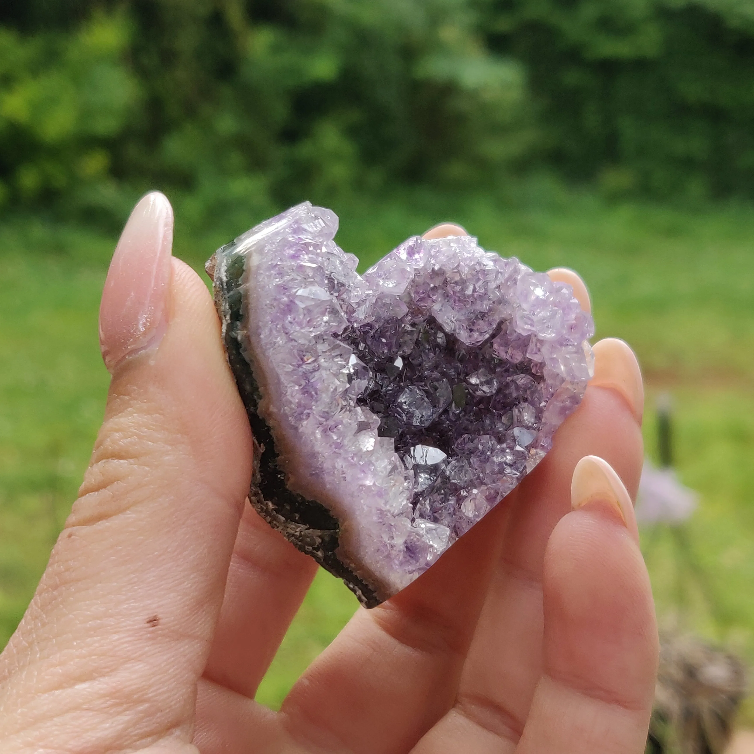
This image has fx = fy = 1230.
- required jaw opening for the amethyst geode heart (millimeters): 49
- the amethyst geode heart observed depth (millimeters): 165
